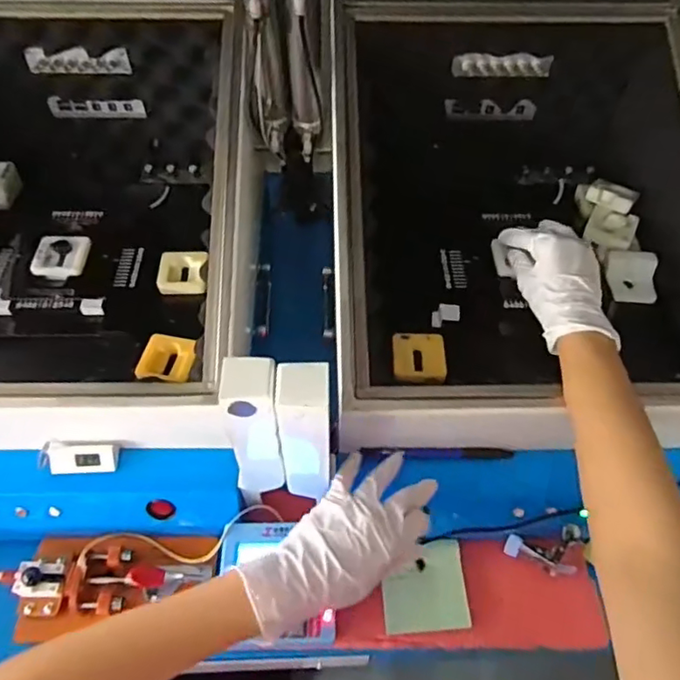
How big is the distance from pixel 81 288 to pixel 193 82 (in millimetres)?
270

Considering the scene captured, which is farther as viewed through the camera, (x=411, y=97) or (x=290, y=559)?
(x=411, y=97)

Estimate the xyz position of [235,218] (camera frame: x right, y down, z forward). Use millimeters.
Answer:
(-98, -115, 547)

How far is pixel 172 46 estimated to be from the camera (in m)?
0.638

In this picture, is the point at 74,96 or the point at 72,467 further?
the point at 74,96

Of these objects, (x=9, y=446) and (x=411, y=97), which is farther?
(x=411, y=97)

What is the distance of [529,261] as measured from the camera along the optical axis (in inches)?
22.21

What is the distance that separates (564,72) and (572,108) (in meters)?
0.043

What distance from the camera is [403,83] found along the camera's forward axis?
26.75 inches

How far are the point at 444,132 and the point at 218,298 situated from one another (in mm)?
381

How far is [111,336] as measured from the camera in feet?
1.867

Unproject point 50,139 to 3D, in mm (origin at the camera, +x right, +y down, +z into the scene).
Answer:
(-367, -254, 738)

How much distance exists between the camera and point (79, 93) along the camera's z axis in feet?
2.246

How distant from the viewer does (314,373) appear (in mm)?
409

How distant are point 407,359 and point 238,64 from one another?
0.344 meters

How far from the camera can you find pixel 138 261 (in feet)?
2.025

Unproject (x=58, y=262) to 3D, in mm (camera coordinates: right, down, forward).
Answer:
(-296, -81, 611)

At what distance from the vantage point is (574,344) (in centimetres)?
49.6

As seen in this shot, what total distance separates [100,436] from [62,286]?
167mm

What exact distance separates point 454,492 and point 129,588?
0.304 m

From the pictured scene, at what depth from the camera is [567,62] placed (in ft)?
2.222

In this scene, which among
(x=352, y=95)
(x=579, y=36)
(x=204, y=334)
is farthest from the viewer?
(x=579, y=36)

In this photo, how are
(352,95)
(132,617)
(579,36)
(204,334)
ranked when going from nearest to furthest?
(132,617)
(204,334)
(352,95)
(579,36)
